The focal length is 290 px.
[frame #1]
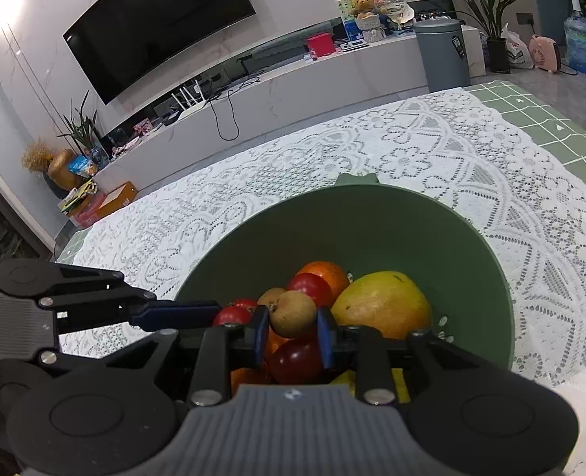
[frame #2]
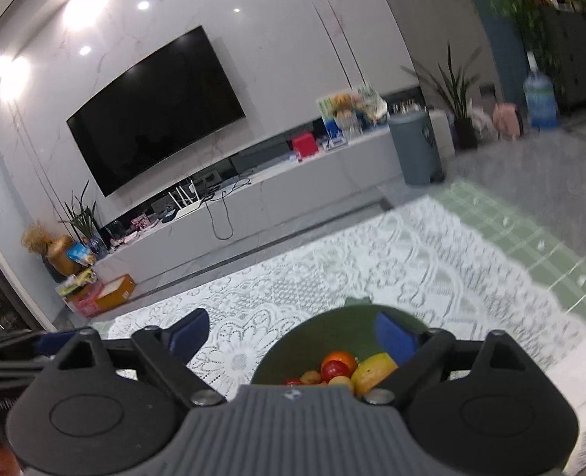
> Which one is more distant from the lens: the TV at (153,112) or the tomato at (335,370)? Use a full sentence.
In terms of distance to the camera, between the TV at (153,112) and the tomato at (335,370) the larger belongs to the TV.
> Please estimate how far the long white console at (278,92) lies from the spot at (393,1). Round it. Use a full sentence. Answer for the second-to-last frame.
The 3D distance between the long white console at (278,92) and the spot at (393,1) comes to 91 centimetres.
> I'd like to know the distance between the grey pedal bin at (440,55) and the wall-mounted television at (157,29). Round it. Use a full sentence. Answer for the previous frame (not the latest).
The vector from the grey pedal bin at (440,55) to the wall-mounted television at (157,29) has a length of 159 centimetres.
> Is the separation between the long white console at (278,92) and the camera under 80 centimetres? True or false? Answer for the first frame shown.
false
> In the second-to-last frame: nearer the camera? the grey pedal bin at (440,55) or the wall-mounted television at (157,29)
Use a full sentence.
From the camera's viewpoint, the closer of the grey pedal bin at (440,55) and the wall-mounted television at (157,29) is the grey pedal bin.
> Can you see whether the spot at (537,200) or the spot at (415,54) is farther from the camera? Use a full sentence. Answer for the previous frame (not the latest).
Of the spot at (537,200) and the spot at (415,54), the one sitting further away is the spot at (415,54).
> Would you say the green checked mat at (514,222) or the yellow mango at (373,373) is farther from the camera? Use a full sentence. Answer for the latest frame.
Seen from the camera, of the green checked mat at (514,222) and the yellow mango at (373,373) the further one is the green checked mat.
